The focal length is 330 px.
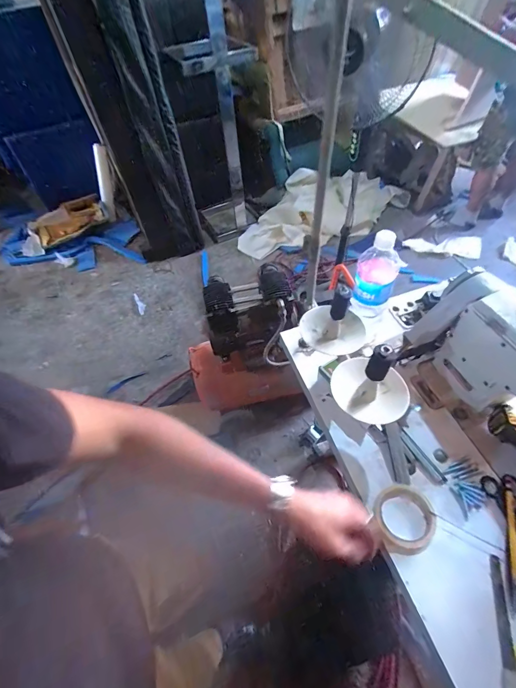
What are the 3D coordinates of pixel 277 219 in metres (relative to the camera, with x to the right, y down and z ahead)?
(0.139, -0.900, 2.361)

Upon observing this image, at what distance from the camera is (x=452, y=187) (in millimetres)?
2220

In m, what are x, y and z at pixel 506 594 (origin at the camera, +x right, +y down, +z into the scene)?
(0.364, 0.367, 0.478)

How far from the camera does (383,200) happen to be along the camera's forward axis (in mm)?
2426

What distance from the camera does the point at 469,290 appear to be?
23.34 inches

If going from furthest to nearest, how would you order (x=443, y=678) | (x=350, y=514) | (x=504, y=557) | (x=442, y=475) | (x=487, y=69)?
(x=487, y=69), (x=443, y=678), (x=442, y=475), (x=504, y=557), (x=350, y=514)

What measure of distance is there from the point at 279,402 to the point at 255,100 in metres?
2.126

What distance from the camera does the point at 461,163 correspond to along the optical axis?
6.912ft

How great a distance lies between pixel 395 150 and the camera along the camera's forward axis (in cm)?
236.1

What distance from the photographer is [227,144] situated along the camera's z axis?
239.0 cm

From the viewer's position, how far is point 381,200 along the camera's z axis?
2424 millimetres

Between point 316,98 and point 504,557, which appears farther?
point 316,98

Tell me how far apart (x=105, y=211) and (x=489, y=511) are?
2820 millimetres

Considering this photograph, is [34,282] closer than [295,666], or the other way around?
[295,666]

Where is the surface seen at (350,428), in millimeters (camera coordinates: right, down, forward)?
(185, 169, 654)

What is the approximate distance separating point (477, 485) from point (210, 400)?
0.973 m

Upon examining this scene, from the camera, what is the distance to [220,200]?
8.788ft

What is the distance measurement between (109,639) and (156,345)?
1592 millimetres

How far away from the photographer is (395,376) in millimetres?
541

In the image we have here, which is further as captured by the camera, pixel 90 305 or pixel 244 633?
pixel 90 305

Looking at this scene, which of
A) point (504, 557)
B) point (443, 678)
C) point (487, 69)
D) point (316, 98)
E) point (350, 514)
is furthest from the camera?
point (316, 98)

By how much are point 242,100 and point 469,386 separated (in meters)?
2.492

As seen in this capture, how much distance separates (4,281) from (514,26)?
3.237 m
